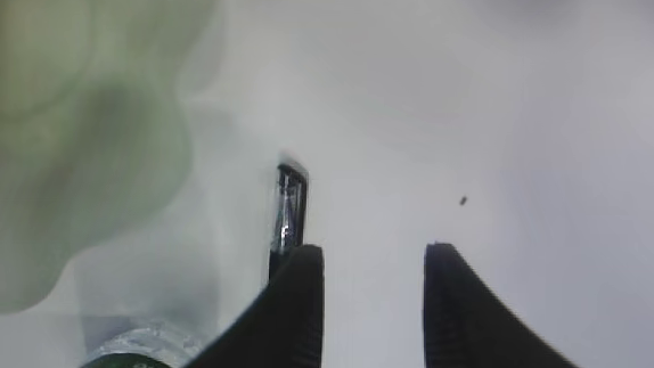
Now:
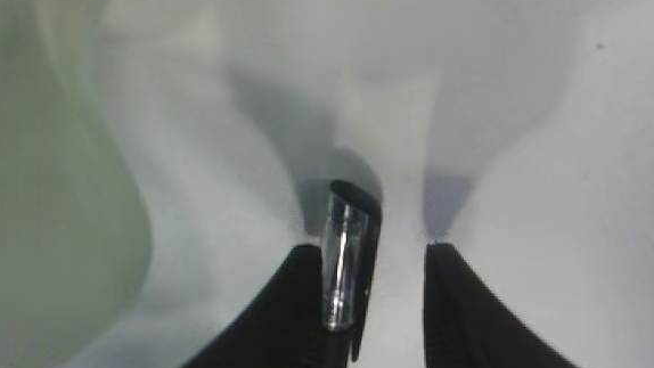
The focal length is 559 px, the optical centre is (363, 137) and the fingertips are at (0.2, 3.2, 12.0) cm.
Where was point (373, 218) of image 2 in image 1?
[303, 185]
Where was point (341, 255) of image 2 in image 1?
[284, 205]
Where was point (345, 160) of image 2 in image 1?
[285, 154]
